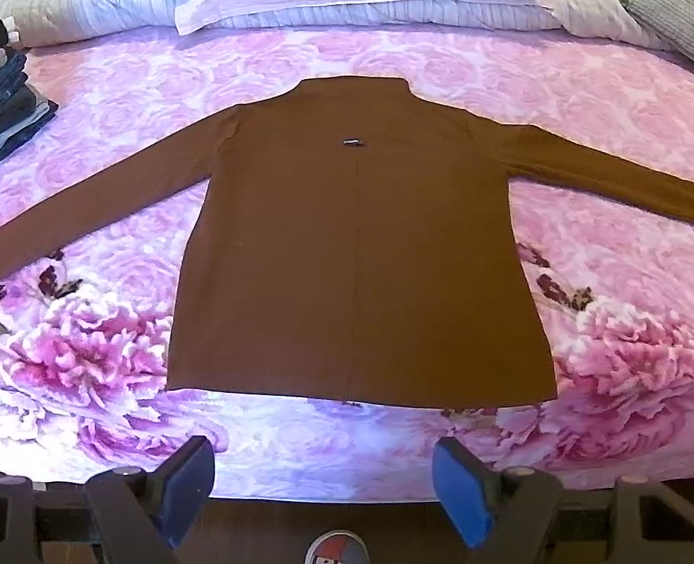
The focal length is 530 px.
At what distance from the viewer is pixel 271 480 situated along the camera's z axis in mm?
663

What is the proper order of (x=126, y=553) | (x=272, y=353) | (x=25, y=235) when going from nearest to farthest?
(x=126, y=553)
(x=272, y=353)
(x=25, y=235)

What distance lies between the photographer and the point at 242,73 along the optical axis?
2.982ft

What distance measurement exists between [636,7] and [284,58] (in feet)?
2.617

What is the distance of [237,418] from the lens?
1.793ft

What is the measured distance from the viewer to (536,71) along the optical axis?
0.917 m

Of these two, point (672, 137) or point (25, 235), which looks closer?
point (25, 235)

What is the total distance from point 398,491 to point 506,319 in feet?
0.927

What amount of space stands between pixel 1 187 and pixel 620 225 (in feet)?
3.128

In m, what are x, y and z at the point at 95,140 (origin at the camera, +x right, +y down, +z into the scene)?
(-0.424, -0.248, 0.802)

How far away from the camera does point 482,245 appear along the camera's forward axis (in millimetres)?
629

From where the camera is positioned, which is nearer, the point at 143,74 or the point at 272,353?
the point at 272,353

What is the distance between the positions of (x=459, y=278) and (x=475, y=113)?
37.5cm

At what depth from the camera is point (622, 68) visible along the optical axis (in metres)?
0.945

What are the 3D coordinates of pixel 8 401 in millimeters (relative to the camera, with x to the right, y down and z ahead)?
(-417, 142, 539)

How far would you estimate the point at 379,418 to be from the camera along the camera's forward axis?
0.547 metres

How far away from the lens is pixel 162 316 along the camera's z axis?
1.864 ft
